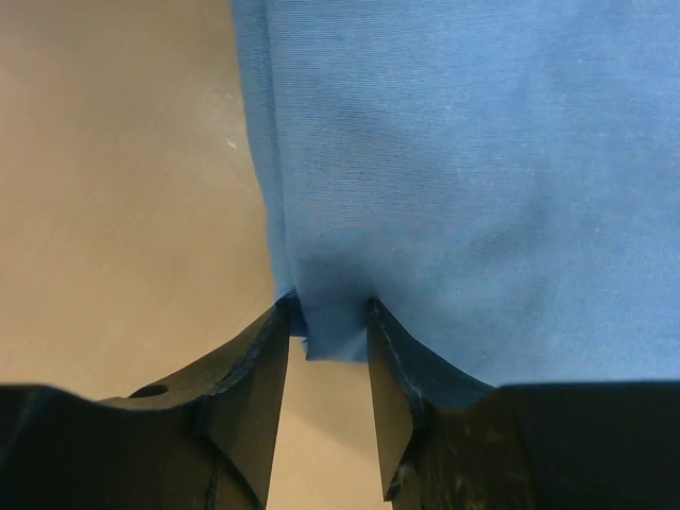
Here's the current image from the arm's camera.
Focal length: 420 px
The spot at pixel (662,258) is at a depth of 0.127 metres.
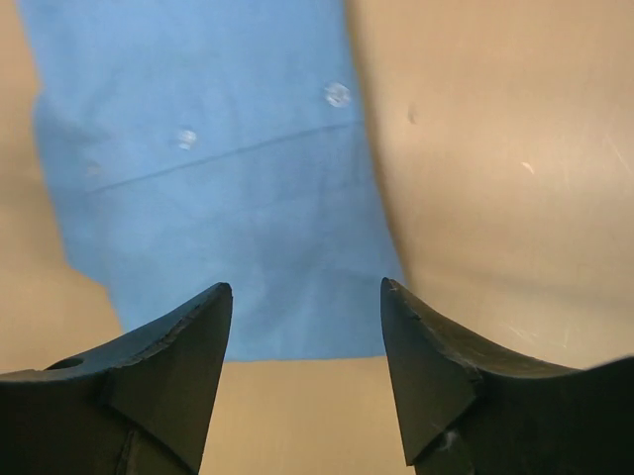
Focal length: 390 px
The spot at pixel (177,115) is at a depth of 0.245 metres.
